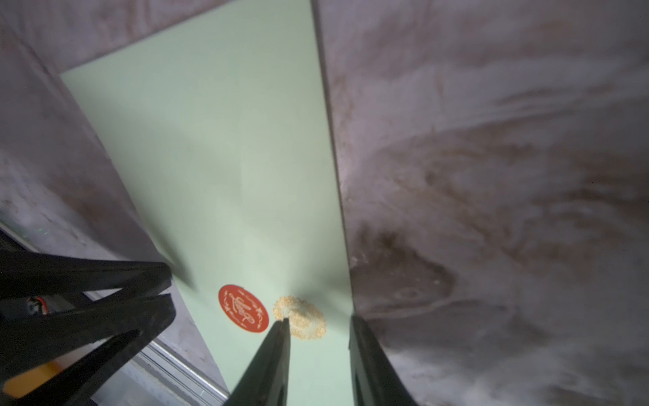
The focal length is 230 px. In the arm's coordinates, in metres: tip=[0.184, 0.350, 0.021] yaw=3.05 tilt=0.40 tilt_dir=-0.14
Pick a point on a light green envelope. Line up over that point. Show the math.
Light green envelope: at (201, 105)
Spot straight below the gripper: (325, 321)
Error right in the image ≈ -0.045 m
Error up in the image ≈ 0.081 m
Image right, in the arm's axes = (cos(yaw), sin(yaw)) = (cos(3.05), sin(3.05)) = (-0.996, 0.091)
Image up, in the arm's axes = (-sin(yaw), cos(yaw)) = (-0.091, -0.996)
Move = error right × image right + error up × image up = -0.045 × (-0.996, 0.091) + 0.081 × (-0.091, -0.996) = (0.037, -0.085) m
Target = tip + move = (0.184, 0.350) + (0.037, -0.085) = (0.221, 0.265) m
Distance to move = √(0.037² + (-0.085)²) = 0.093 m
Lined up before moving (within 0.02 m)? 0.093 ≥ 0.02, so no
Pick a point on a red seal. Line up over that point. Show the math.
Red seal: at (242, 306)
Spot straight below the gripper: (325, 321)
Error right in the image ≈ -0.046 m
Error up in the image ≈ -0.010 m (as if seen from straight overhead; perspective puts the point's pixel above the landing spot)
Image right, in the arm's axes = (cos(yaw), sin(yaw)) = (cos(3.05), sin(3.05)) = (-0.996, 0.091)
Image up, in the arm's axes = (-sin(yaw), cos(yaw)) = (-0.091, -0.996)
Move = error right × image right + error up × image up = -0.046 × (-0.996, 0.091) + (-0.010) × (-0.091, -0.996) = (0.047, 0.006) m
Target = tip + move = (0.184, 0.350) + (0.047, 0.006) = (0.231, 0.356) m
Distance to move = √(0.047² + 0.006²) = 0.047 m
Lined up before moving (within 0.02 m)? 0.047 ≥ 0.02, so no
